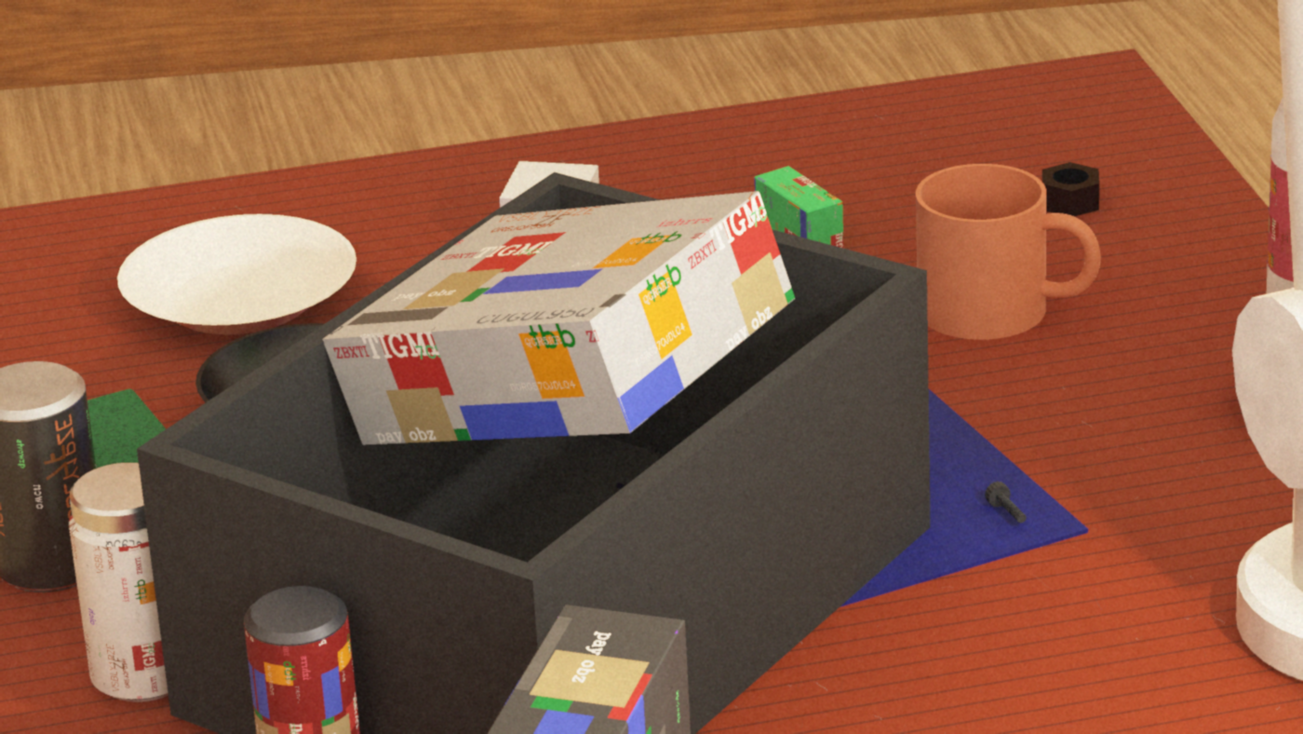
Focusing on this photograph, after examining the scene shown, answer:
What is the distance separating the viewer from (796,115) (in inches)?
109.26

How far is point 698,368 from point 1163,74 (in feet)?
8.55

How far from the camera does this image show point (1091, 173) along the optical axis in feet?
8.62

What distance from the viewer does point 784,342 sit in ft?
7.40

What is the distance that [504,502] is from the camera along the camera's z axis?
7.578 feet

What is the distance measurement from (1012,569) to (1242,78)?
8.018 ft

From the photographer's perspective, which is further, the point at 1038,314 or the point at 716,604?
the point at 1038,314

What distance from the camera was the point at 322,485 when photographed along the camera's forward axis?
2178mm

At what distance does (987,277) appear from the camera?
2.45 m

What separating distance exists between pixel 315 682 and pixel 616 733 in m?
0.29

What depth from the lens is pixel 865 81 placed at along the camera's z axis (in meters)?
4.62

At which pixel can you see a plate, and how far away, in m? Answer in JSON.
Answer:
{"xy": [236, 272], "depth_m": 2.592}

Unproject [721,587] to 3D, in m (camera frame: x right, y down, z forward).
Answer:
(0.038, 0.118, 2.077)

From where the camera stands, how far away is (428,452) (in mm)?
2258

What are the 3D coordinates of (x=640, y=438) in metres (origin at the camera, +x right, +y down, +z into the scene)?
(-0.007, 0.043, 2.356)

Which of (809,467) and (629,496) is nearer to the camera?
(629,496)

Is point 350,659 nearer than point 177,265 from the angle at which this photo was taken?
Yes

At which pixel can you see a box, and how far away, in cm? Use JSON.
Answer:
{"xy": [800, 207], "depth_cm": 256.5}

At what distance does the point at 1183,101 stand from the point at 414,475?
95.69 inches
